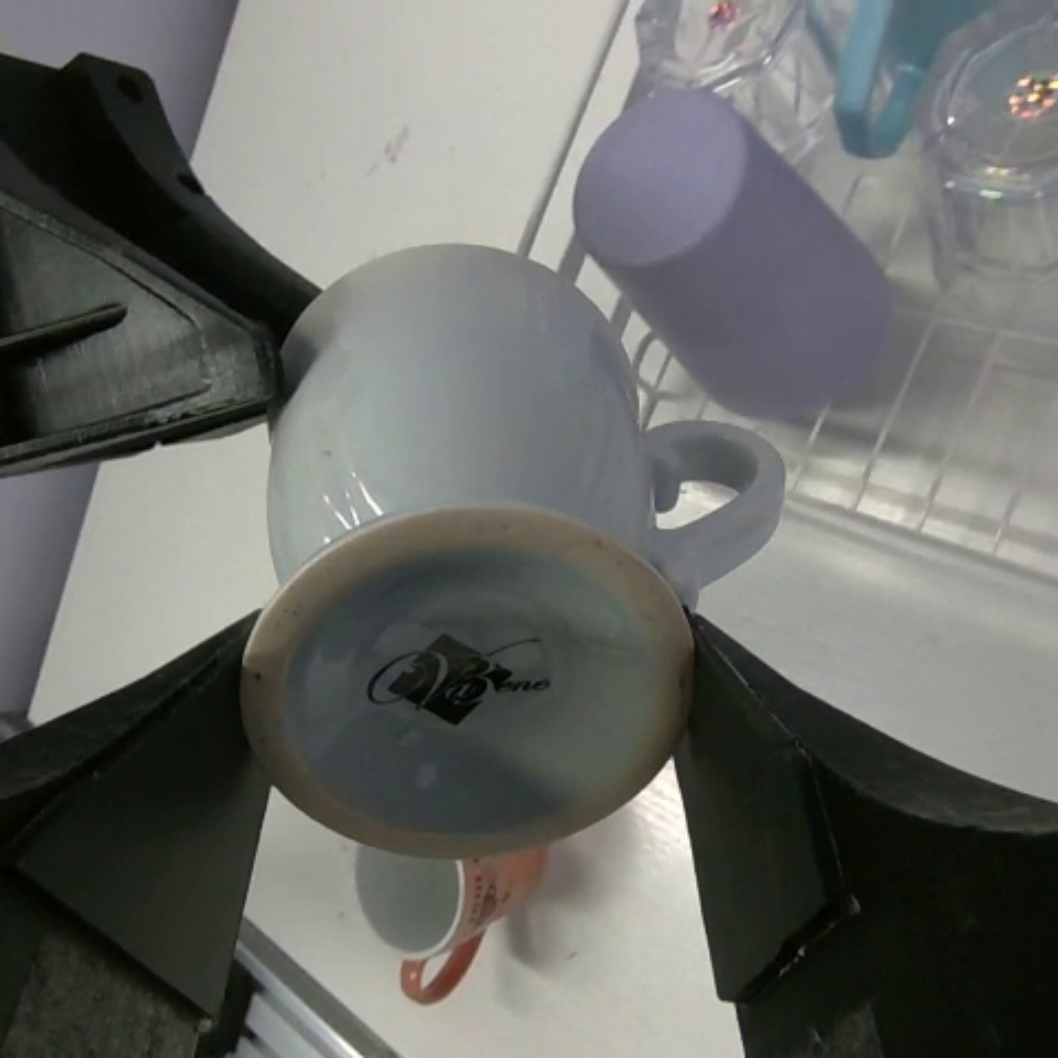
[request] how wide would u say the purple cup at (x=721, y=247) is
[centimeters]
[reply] The span of the purple cup at (x=721, y=247) from edge to edge is 6.8 centimeters.
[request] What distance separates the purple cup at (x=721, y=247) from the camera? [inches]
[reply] The distance from the camera to the purple cup at (x=721, y=247) is 10.2 inches.
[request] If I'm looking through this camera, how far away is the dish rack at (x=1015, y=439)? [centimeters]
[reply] Relative to the camera, the dish rack at (x=1015, y=439) sits at a depth of 35.6 centimeters.
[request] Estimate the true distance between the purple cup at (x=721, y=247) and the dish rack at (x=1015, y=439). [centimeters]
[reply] The estimated distance from the dish rack at (x=1015, y=439) to the purple cup at (x=721, y=247) is 18.1 centimeters.
